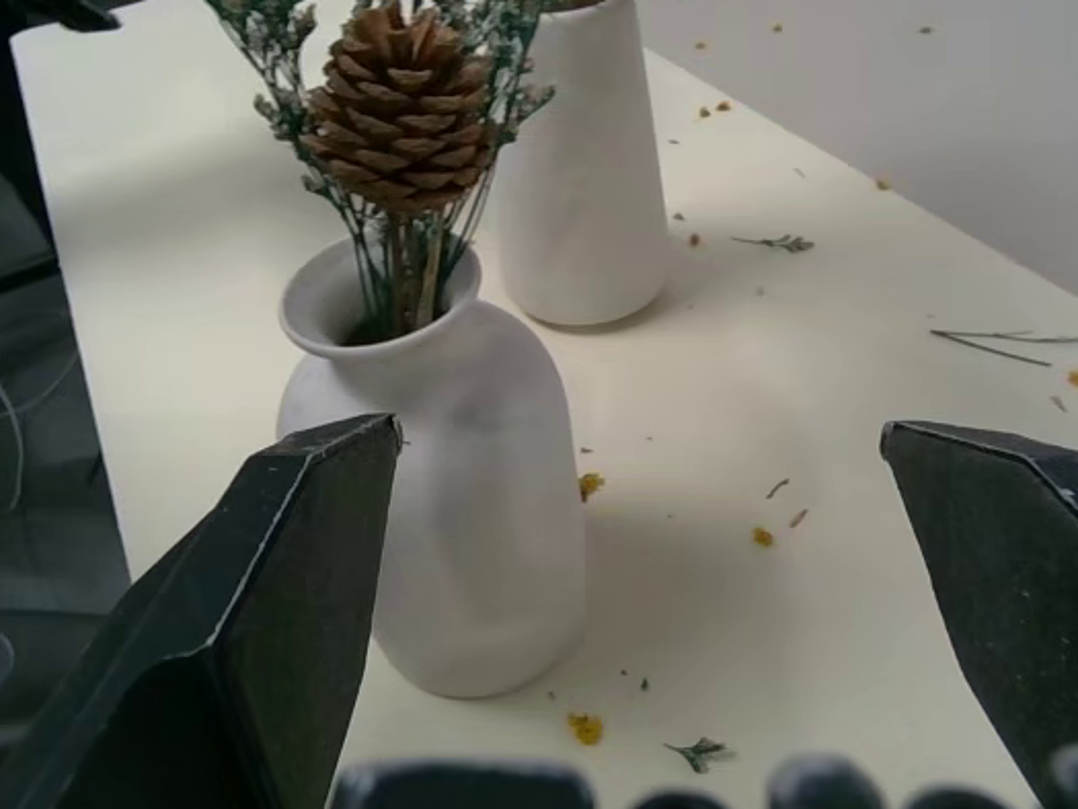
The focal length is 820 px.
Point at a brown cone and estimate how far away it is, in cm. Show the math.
Pixel: (401, 136)
Edge pixels: (327, 63), (490, 158)
Span in the image = sqrt((490 - 327)^2 + (158 - 63)^2) = 189 px
Real span ≈ 3.6 cm
Depth = focal length * real span / span in the image = 820 * 3.6 / 189 = 15.6 cm
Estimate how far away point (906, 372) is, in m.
0.35
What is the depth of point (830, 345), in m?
0.36
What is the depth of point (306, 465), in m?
0.07
